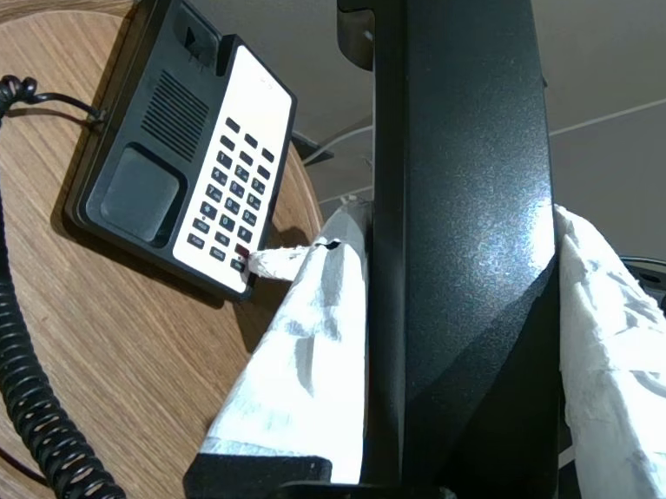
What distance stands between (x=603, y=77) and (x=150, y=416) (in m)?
0.78

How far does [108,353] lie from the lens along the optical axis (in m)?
0.40

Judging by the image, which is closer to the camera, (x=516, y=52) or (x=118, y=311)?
(x=516, y=52)

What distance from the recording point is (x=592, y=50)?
0.76 m

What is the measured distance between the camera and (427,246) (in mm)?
94

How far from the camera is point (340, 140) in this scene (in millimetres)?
1005

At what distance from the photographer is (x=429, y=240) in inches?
3.72

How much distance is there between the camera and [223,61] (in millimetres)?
477

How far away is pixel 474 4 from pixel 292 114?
0.45 m

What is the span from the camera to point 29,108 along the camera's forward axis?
391 mm

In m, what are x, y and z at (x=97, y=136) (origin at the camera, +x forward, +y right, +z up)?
(0.401, -0.155, 0.076)

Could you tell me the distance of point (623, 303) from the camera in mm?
79

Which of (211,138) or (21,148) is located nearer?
(21,148)

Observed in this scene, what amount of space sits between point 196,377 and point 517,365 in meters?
0.40

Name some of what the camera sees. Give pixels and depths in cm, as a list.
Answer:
- glossy black phone handset (456, 147): 9.9 cm

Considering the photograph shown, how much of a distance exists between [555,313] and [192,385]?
39.5 cm

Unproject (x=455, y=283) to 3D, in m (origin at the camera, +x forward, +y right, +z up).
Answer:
(0.093, 0.021, -0.005)

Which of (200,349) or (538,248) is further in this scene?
(200,349)
